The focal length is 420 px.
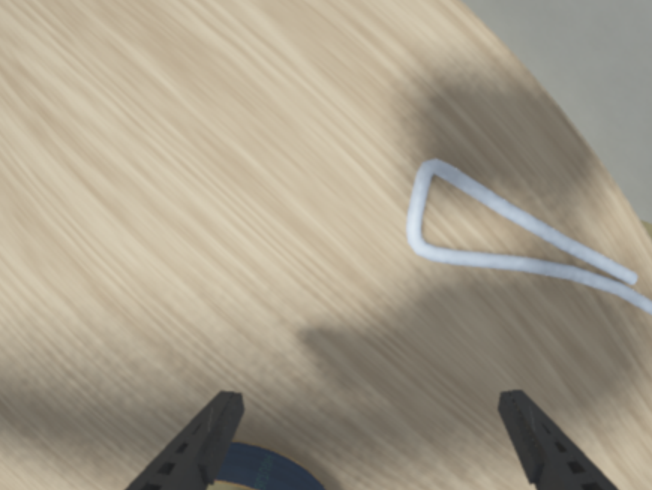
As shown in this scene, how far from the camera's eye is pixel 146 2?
5.16 inches

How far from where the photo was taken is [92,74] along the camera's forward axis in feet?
0.458

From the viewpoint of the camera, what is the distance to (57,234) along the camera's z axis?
0.158 m

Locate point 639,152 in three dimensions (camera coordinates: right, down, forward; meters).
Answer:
(0.544, -0.182, 0.578)

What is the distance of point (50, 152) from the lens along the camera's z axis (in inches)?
5.87

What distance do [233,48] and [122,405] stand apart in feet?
0.538

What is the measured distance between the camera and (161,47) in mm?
135

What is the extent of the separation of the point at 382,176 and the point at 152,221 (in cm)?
8.8

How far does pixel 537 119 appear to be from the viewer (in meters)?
0.127

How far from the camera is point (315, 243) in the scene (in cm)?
14.6

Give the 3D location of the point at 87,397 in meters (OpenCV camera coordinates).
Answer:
(-0.123, 0.073, 0.178)

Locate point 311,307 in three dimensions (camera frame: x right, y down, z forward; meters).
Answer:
(-0.006, 0.023, 0.152)

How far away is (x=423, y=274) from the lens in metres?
0.144

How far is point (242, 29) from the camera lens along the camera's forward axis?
5.15 inches

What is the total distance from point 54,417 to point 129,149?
15.6cm
